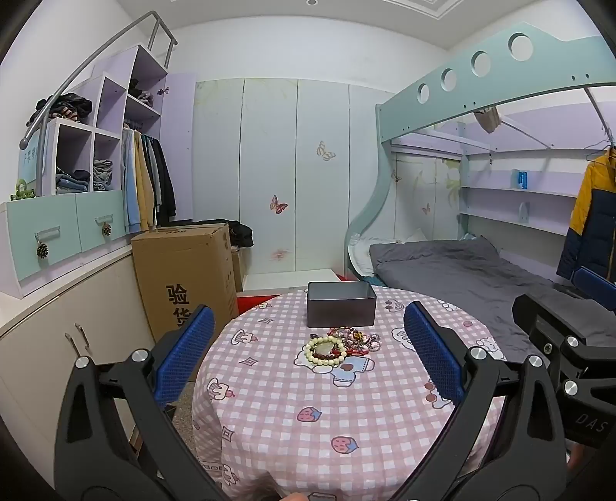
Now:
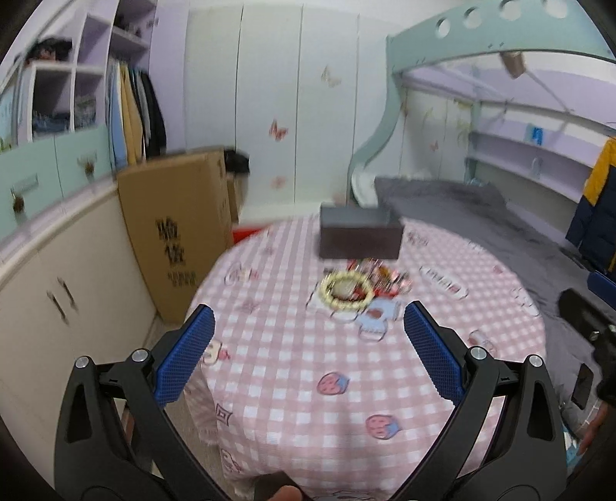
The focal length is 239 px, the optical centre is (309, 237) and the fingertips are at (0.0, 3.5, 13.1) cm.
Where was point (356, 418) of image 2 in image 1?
[324, 438]
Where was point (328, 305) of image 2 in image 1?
[310, 361]
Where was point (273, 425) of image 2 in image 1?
[263, 440]
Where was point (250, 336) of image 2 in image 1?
[250, 382]
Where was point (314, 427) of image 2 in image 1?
[292, 442]
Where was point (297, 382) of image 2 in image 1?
[282, 413]
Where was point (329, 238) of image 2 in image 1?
[314, 309]
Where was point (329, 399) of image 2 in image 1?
[305, 424]
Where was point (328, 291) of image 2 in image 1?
[311, 351]
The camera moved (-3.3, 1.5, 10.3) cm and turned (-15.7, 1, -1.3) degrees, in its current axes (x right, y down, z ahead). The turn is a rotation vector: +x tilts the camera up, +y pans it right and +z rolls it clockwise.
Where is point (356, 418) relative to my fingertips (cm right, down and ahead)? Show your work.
Same point in image 1: (324, 438)
Lens distortion: too large to triangulate
Depth ~ 16.4 cm
Right of the camera ~ 4.2 cm
Down from the camera ~ 16.1 cm
From the fingertips = (right, down, depth) - fingertips = (4.2, 16.1, 16.4) - (0.0, 3.5, 13.1) = (4.2, 12.6, 3.3) cm
Between the fingers? no
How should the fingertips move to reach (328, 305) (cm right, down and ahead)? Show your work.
Same point in image 1: (310, 361)
Lens distortion: noticeable, but triangulation still works here
With the camera's turn undone = (310, 361) rotated by (15.7, -1, 1.3) degrees = (304, 287)
Parallax in x = 304 - 328 = -24 px
Pixels from centre = 304 - 309 = -5 px
Depth = (focal length * move right - pixels from centre * move ahead) / parallax = (239 * (-3.3) - (-5) * 10.3) / (-24) = (-788.7 - (-51.5)) / (-24) = -737.2 / (-24) = 30.7 cm
Right of the camera ~ 2.5 cm
Down from the camera ~ 9.0 cm
From the fingertips = (right, down, depth) - fingertips = (2.5, 9.0, 30.7) - (0.0, 3.5, 13.1) = (2.5, 5.5, 17.6) cm
Between the fingers? no
